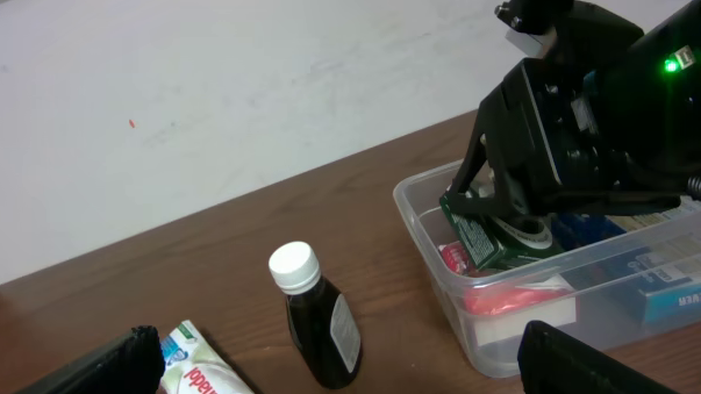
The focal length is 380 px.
Are the gripper fingertips closer than 20 cm to the white cap located at (294, 262)? (yes/no) yes
What's the along-axis gap between the gripper tips and the container located at (609, 323)? about 10.2 cm
Right or left: which way to slide the gripper toward the container located at (609, 323)? right
